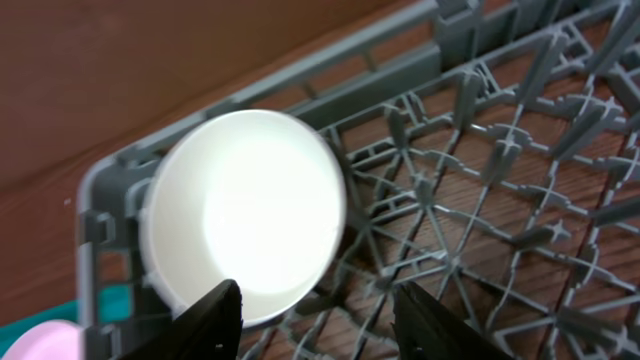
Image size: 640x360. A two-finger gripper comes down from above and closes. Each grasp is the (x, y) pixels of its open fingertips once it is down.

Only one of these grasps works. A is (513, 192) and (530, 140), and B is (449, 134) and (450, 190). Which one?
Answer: A

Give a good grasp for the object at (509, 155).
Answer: [[462, 171], [545, 157]]

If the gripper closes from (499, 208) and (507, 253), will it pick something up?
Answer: No

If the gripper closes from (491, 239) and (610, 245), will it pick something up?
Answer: Yes

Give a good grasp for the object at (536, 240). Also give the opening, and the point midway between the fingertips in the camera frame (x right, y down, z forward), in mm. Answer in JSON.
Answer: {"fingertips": [[542, 214], [543, 260]], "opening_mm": 32, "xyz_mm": [158, 41, 225]}

